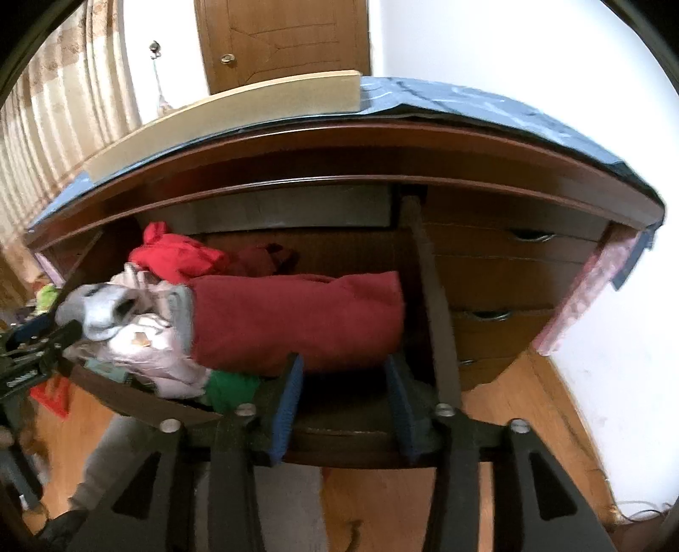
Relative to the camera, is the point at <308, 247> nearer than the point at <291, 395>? no
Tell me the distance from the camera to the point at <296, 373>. roughly 4.0 inches
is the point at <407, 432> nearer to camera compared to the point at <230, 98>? yes
